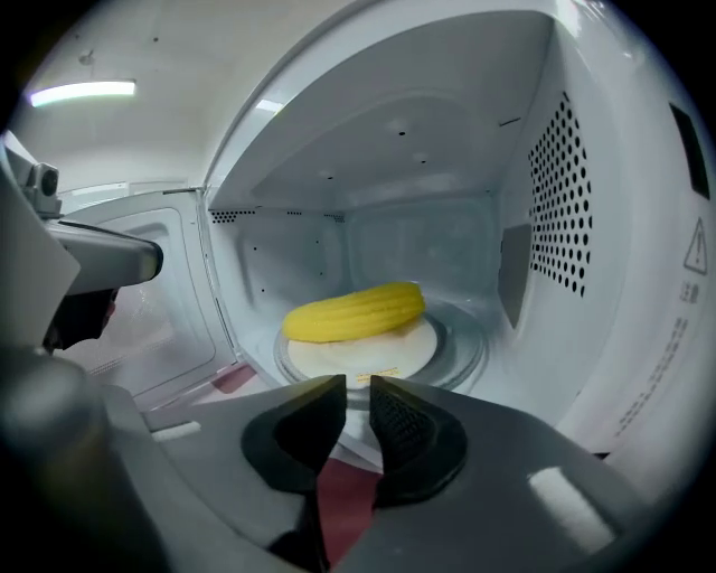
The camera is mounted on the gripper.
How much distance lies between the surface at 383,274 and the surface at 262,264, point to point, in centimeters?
approx. 22 cm
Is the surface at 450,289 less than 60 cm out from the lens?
yes
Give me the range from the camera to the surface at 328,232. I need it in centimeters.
approx. 33 cm
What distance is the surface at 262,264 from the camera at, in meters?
approx. 0.22 m
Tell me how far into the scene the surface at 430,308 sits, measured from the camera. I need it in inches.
approx. 9 in
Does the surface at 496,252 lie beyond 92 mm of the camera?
yes
